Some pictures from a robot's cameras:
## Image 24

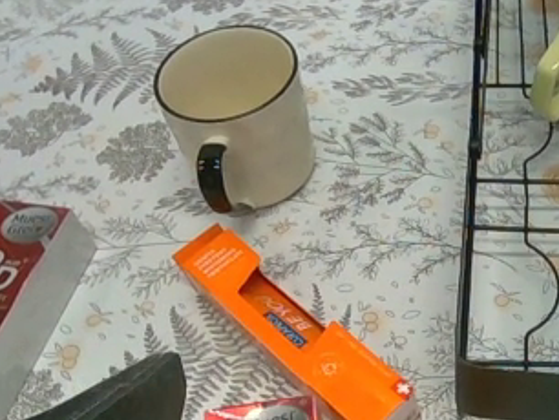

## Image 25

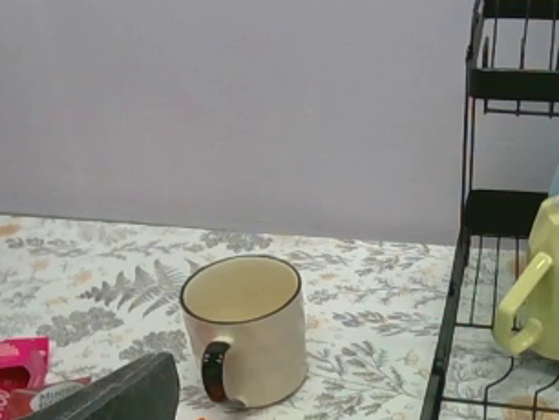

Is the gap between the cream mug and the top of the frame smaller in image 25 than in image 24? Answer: No.
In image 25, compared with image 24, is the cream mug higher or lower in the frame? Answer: Lower.
